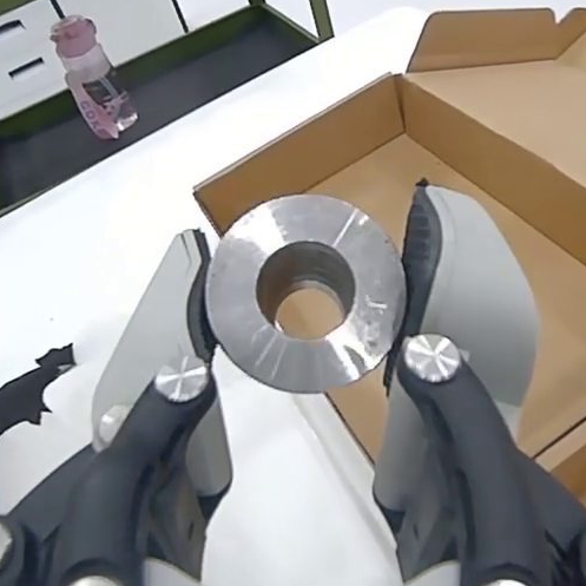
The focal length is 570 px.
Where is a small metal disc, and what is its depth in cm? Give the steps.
Location: (359, 255)
Edge pixels: (206, 294), (405, 294)
Span in the image = 405 − 206 = 199 px
Physical span ≈ 3.9 cm
Depth = focal length × physical span ÷ span in the image = 570 × 3.9 ÷ 199 = 11.2 cm
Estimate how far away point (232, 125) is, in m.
0.637
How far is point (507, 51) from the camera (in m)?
0.538
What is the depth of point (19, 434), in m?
0.350
